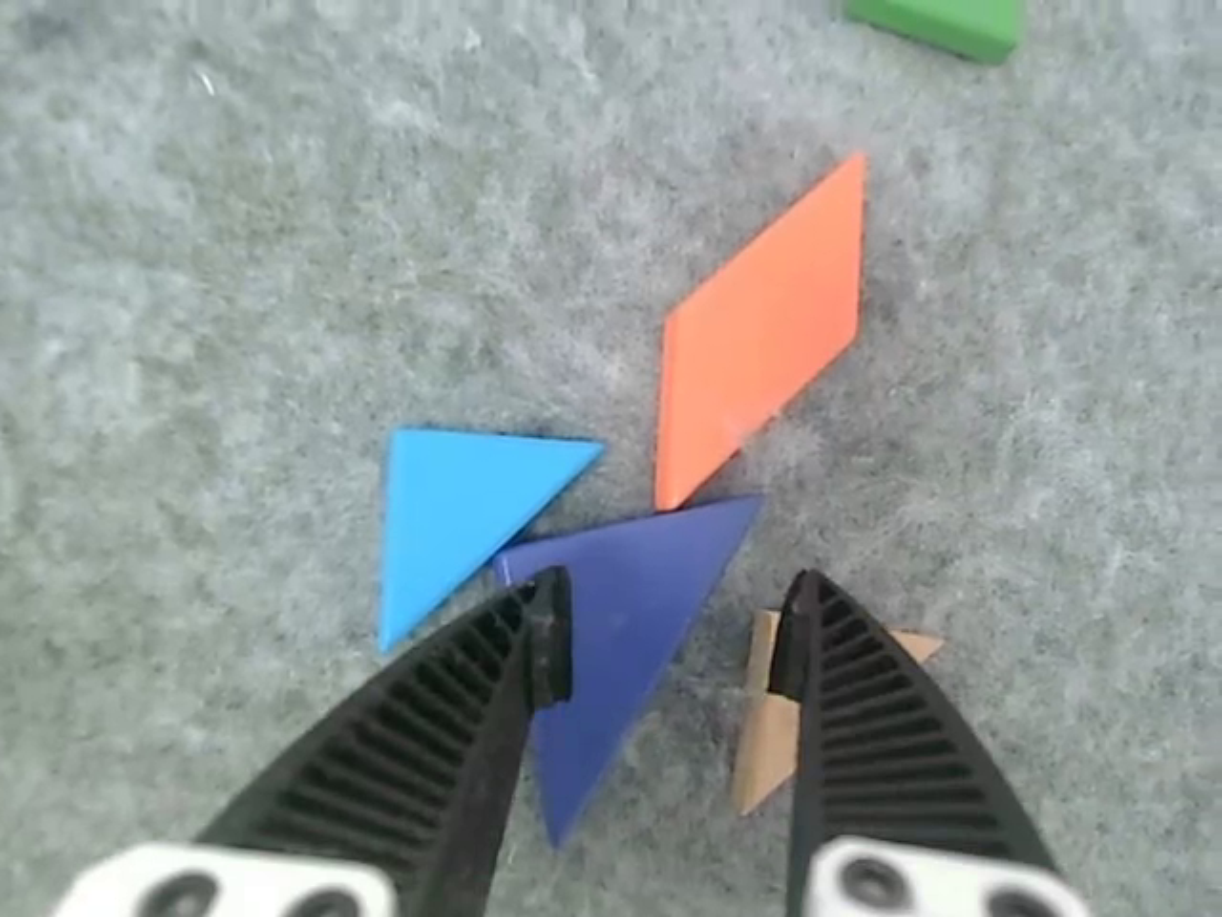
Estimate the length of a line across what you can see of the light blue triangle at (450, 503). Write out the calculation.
True span ≈ 2.5 cm
Edges: (389, 437), (495, 552)
Apparent span = √((495 - 389)² + (552 - 437)²) = 156 px
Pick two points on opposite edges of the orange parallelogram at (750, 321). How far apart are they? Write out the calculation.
True span ≈ 2.6 cm
Edges: (709, 278), (809, 383)
Apparent span = √((809 - 709)² + (383 - 278)²) = 145 px
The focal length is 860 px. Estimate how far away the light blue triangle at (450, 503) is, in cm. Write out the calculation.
Distance = focal length × true span / apparent span = 860 × 2.5 / 156 = 13.8 cm
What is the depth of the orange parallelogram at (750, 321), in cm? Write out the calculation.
Distance = focal length × true span / apparent span = 860 × 2.6 / 145 = 15.4 cm
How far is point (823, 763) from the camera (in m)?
0.092
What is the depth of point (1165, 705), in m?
0.183
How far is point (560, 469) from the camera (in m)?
0.142
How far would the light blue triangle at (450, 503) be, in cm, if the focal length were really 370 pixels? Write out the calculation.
Distance = focal length × true span / apparent span = 370 × 2.5 / 156 = 5.9 cm
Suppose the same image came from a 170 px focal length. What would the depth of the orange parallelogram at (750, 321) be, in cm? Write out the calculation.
Distance = focal length × true span / apparent span = 170 × 2.6 / 145 = 3.0 cm
